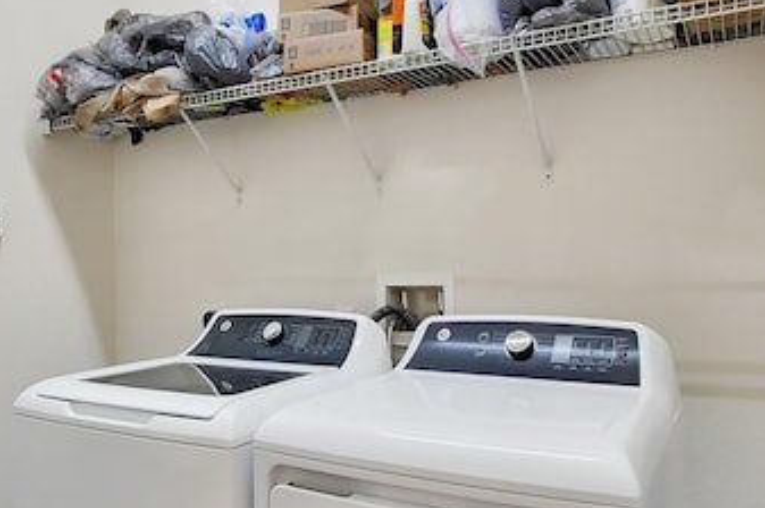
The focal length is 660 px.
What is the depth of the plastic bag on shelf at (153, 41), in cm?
223.4
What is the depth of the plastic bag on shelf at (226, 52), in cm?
206.2
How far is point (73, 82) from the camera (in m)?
2.283
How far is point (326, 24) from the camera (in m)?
1.886
